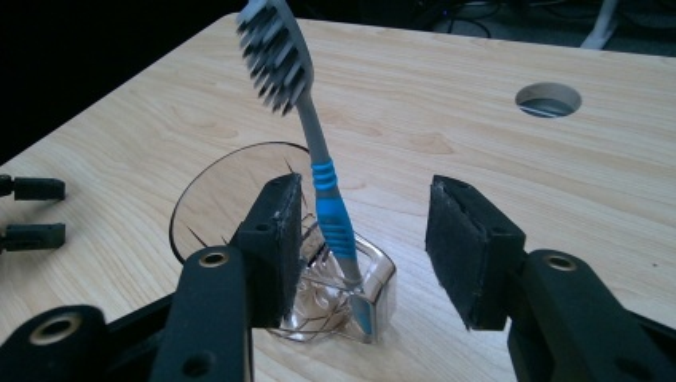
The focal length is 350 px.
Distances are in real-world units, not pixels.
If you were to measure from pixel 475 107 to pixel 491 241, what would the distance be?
27.0 centimetres

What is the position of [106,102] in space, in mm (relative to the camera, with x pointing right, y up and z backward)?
(-339, 129, -504)

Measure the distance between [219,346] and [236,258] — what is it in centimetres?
2.2

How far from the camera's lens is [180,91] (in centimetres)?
46.9

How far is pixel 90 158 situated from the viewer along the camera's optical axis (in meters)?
0.414

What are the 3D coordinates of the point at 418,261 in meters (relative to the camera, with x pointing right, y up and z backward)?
(0.054, -0.047, -0.229)

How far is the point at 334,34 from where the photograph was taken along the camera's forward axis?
0.470 metres

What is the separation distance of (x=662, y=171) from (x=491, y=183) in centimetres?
10.7

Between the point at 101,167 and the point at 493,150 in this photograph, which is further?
the point at 101,167

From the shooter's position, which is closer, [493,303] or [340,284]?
[493,303]

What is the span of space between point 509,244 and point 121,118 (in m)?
0.514

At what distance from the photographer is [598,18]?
1238 millimetres

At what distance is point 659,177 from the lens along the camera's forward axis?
0.745 ft

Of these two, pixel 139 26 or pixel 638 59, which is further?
pixel 139 26

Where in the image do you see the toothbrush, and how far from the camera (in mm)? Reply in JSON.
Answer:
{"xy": [322, 180], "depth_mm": 101}

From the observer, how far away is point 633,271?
0.637 ft

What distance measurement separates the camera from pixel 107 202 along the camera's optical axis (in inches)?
13.78

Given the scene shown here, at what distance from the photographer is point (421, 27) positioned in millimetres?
1511
